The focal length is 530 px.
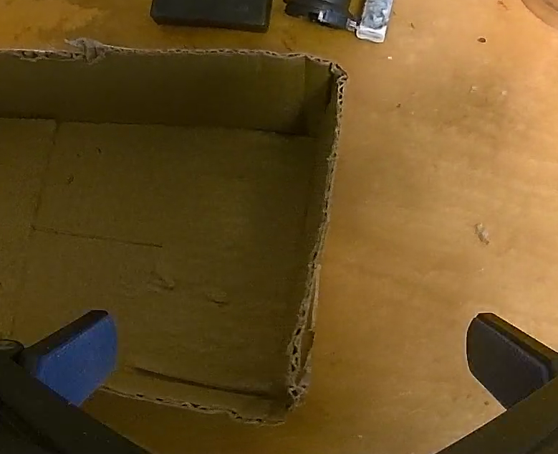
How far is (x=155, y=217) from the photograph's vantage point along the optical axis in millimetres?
266

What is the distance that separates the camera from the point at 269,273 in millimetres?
254

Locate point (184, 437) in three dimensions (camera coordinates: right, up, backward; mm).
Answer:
(-45, -100, -239)

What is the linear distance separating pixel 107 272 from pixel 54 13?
0.183 meters

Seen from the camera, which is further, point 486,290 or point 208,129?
point 208,129

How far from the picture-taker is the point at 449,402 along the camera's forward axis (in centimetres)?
23.5

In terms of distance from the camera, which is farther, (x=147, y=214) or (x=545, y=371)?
(x=147, y=214)

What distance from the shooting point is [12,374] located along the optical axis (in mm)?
78

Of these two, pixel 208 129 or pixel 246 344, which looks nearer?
pixel 246 344

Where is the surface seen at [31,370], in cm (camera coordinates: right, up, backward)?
(-4.5, -2.7, -8.8)

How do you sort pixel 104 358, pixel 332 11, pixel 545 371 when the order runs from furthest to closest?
pixel 332 11 → pixel 104 358 → pixel 545 371

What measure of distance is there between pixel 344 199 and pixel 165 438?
147 mm

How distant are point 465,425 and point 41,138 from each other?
0.270m

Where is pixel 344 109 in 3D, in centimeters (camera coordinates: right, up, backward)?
(3.5, 6.2, -27.9)

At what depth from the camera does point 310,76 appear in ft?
0.701

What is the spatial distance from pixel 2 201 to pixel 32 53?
9.6 centimetres

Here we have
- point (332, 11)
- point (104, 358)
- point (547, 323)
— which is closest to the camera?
point (104, 358)

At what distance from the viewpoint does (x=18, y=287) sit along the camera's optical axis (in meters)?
0.261

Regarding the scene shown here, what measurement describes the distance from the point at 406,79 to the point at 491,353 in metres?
0.200

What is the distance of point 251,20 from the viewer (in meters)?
0.282

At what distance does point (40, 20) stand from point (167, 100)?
0.144 metres

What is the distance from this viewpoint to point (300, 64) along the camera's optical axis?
20.8 cm

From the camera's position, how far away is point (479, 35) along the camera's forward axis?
11.29 inches
